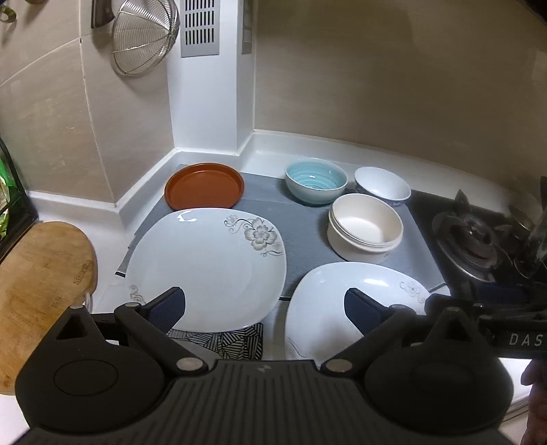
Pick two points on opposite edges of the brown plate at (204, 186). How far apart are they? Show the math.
Physical size ≈ 14.8 cm
Edge pixels: (164, 187), (243, 184)
Apparent size = √((243 − 164)² + (187 − 184)²) = 79 px
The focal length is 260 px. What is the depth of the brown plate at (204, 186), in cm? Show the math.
Depth = focal length × physical size ÷ apparent size = 260 × 14.8 ÷ 79 = 48.7 cm
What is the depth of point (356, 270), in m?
0.33
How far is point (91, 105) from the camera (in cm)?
25.5
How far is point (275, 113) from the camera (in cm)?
57.6
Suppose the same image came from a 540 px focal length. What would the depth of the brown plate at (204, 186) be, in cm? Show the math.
Depth = focal length × physical size ÷ apparent size = 540 × 14.8 ÷ 79 = 101.2 cm
